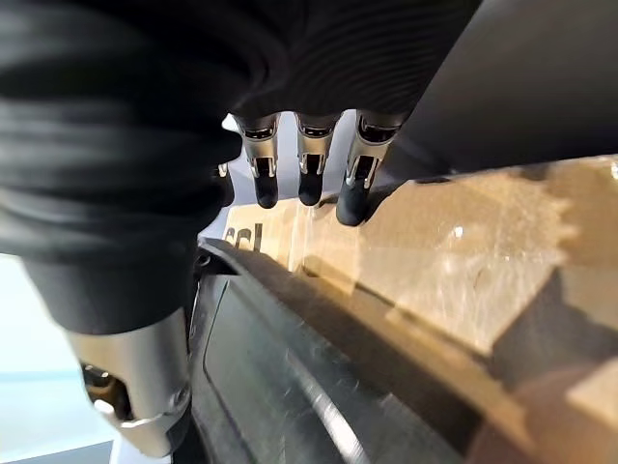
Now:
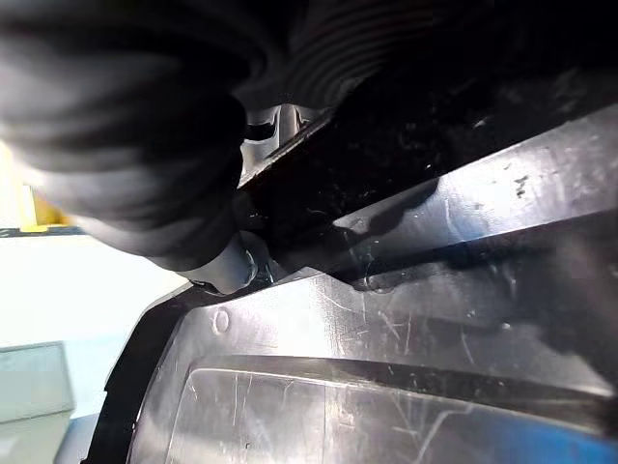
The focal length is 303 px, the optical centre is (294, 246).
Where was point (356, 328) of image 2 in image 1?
out of view
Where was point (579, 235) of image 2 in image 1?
out of view
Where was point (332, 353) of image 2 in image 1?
out of view
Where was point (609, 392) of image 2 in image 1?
out of view
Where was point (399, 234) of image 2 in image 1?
out of view
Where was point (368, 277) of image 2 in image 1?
out of view
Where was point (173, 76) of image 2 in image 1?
on the gripper
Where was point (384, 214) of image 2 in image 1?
out of view
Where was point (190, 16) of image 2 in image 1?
on the gripper
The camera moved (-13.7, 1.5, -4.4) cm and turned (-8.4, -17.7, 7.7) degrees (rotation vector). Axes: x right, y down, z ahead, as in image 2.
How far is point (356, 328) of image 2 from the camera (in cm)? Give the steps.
Match in image 1: out of view, so can't triangulate
Depth by eye ≈ 10.2 cm
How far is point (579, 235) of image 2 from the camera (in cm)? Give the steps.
Match in image 1: out of view, so can't triangulate
Depth by eye ≈ 6.5 cm
